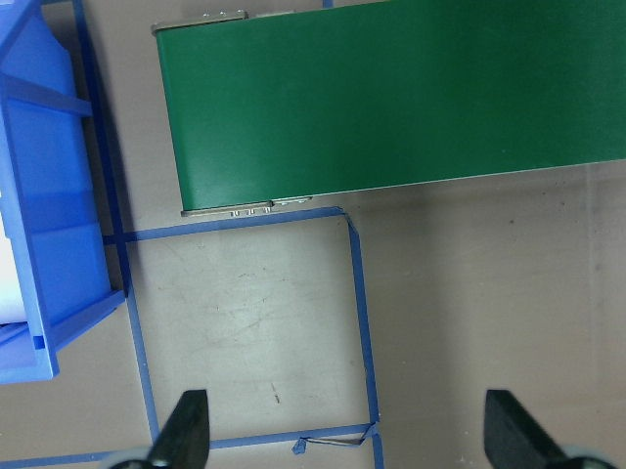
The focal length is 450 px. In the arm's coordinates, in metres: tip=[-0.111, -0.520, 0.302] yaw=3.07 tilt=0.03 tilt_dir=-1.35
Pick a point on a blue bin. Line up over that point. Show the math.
Blue bin: pixel (55, 287)
Spot straight below the gripper: (332, 265)
Gap right in the picture ≈ -0.230 m
Gap up in the picture ≈ 0.001 m
Picture right, in the arm's axes = (cos(yaw), sin(yaw)) = (cos(3.07), sin(3.07)) = (-0.997, 0.072)
Picture up, in the arm's axes = (-sin(yaw), cos(yaw)) = (-0.072, -0.997)
Move = gap right · picture right + gap up · picture up = -0.230 · (-0.997, 0.072) + 0.001 · (-0.072, -0.997) = (0.229, -0.018) m
New position = tip + move = (-0.111, -0.520) + (0.229, -0.018) = (0.118, -0.538) m
Length of the move = √(0.229² + (-0.018)²) = 0.230 m
Lined up already (within 0.02 m)? 0.230 ≥ 0.02, so no
